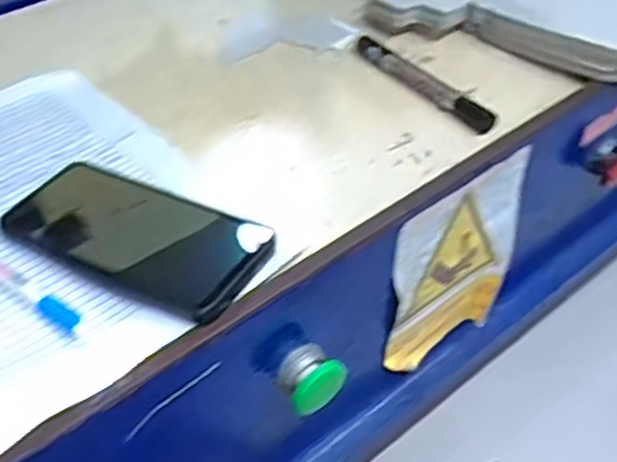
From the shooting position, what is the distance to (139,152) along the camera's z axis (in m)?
0.498

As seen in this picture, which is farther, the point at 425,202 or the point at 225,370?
the point at 225,370

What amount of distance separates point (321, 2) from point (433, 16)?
106 millimetres

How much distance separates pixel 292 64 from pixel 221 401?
26.8 cm

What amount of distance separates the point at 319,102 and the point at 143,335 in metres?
0.239

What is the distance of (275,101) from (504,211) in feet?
0.619

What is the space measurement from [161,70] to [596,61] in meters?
0.340

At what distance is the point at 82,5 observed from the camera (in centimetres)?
67.0

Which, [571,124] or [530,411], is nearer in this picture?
[571,124]

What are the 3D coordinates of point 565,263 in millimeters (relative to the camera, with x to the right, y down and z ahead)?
(233, 30, 656)

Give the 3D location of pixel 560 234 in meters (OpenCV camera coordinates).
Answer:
(0.219, 0.003, 0.630)

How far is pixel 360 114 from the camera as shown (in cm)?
52.0

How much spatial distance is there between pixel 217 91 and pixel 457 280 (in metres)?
0.236

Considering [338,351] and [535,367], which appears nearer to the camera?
[338,351]

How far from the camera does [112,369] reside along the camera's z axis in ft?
1.173

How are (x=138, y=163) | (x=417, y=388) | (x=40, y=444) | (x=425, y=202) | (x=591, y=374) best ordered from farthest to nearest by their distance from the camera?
1. (x=591, y=374)
2. (x=417, y=388)
3. (x=138, y=163)
4. (x=425, y=202)
5. (x=40, y=444)

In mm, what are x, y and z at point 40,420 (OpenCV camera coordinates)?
(-127, 90, 340)

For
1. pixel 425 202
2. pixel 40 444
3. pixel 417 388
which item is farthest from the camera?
pixel 417 388

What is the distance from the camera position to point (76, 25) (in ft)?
2.108

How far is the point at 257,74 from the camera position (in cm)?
57.4

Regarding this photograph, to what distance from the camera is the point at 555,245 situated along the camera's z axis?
0.632 meters

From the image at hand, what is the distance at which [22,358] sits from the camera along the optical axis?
14.48 inches

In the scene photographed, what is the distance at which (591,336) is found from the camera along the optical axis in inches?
29.63
